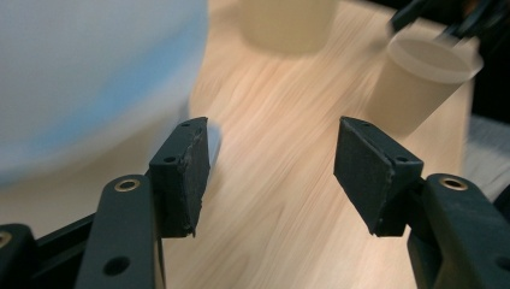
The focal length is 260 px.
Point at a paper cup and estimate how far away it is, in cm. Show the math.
Pixel: (425, 77)
Opposite edges: (387, 45), (439, 104)
Size in the image = √((439 - 387)² + (104 - 45)²) = 79 px
Physical size ≈ 7.1 cm
Depth = focal length × physical size / size in the image = 260 × 7.1 / 79 = 23.4 cm
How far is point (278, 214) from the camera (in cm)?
20.7
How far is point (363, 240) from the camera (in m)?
0.200
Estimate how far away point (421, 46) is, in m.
0.257
